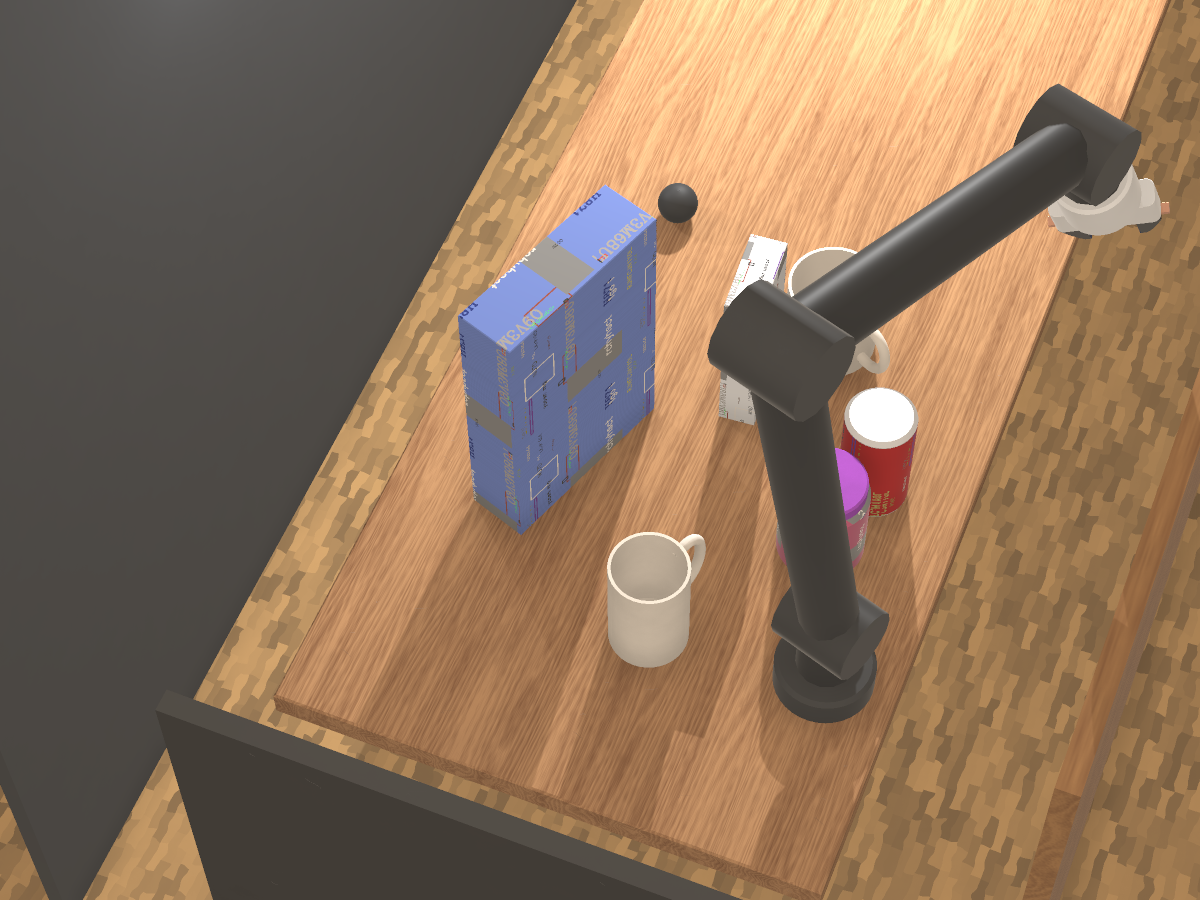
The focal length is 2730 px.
Question: How far is the box @ (560,358) from me, looking through this camera?
Answer: 236 cm

Question: How far is the ball @ (677,203) from me, looking through this camera?
Answer: 268 cm

Question: How far is the can @ (882,443) from me, looking through this camera?
Answer: 242 cm

Question: How far is the spot at (291,807) from me, looking through this camera?
Answer: 223 cm

